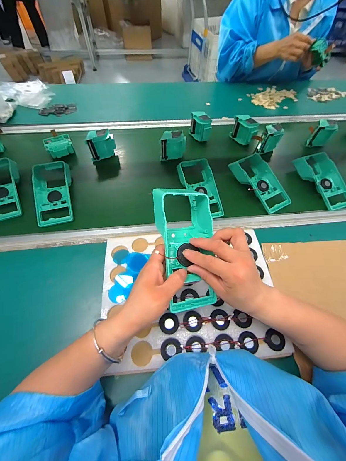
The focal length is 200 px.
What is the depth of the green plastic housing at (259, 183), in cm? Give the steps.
Opposite edges: (242, 158), (278, 211)
True span: about 17.6 cm
Span in the image = sqrt((278 - 242)^2 + (211 - 158)^2) = 64 px
Depth = focal length * true span / span in the image = 200 * 17.6 / 64 = 55.0 cm
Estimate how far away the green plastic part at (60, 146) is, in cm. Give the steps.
Opposite edges: (45, 150), (71, 141)
True span: about 8.4 cm
Span in the image = sqrt((71 - 45)^2 + (150 - 141)^2) = 28 px
Depth = focal length * true span / span in the image = 200 * 8.4 / 28 = 60.0 cm
